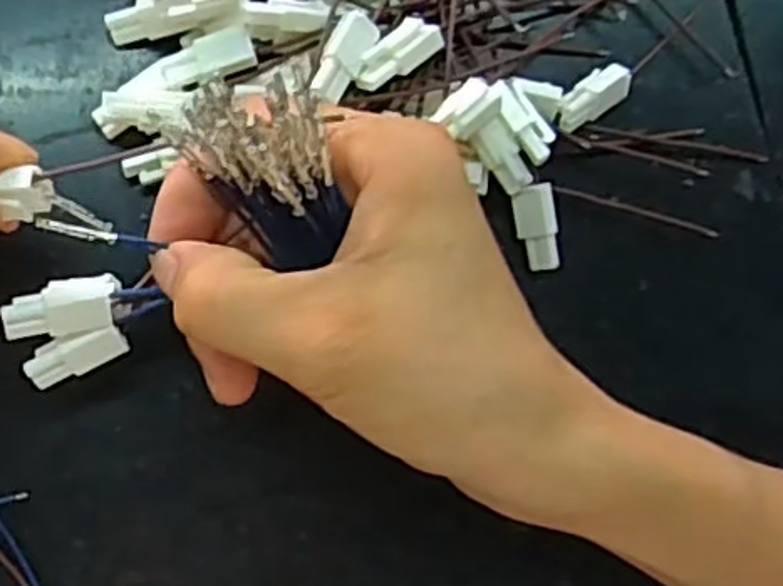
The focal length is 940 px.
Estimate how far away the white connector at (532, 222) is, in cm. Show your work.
Opposite edges: (531, 183), (546, 272)
Real size ≈ 2.6 cm
Size in pixels = sqrt((546 - 531)^2 + (272 - 183)^2) = 90 px
Distance from the camera = focal length * real size / size in pixels = 940 * 2.6 / 90 = 27.2 cm
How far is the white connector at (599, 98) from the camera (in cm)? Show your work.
Opposite edges: (556, 123), (630, 69)
Real size ≈ 2.7 cm
Size in pixels = sqrt((630 - 556)^2 + (123 - 69)^2) = 92 px
Distance from the camera = focal length * real size / size in pixels = 940 * 2.7 / 92 = 27.6 cm
